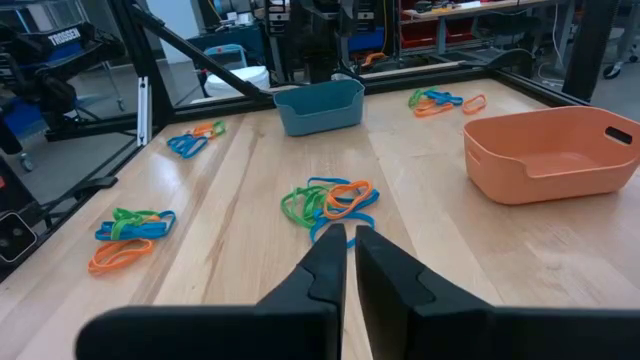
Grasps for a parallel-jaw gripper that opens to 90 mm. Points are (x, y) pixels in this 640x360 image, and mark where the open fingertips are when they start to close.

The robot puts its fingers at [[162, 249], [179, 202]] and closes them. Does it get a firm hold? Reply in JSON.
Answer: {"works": false, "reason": "slips"}

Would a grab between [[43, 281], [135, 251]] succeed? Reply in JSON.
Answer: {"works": false, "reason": "slips"}

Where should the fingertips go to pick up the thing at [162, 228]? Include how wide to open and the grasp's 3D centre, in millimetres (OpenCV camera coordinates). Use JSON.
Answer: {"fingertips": [[89, 242], [169, 218]], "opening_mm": 87, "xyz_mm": [-217, 56, 367]}

